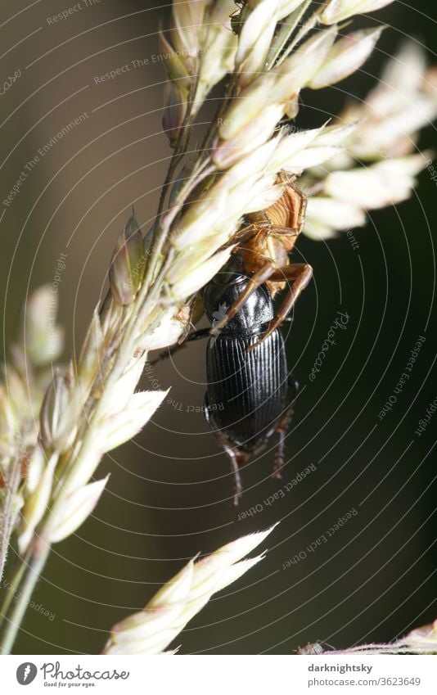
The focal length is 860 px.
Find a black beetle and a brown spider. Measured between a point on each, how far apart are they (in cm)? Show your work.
Black beetle: pixel (245, 374), depth ≈ 4.7 cm
Brown spider: pixel (272, 253), depth ≈ 4.7 cm
Offset in the image plane ≈ 0.7 cm
Depth offset = 4.7 - 4.7 = 0.0 cm
Total distance = sqrt(offset in the image plane^2 + depth offset^2) = sqrt(0.7^2 + 0.0^2) = 0.7 cm
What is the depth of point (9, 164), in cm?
4.7
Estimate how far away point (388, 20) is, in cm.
4.9
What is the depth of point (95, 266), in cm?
4.7
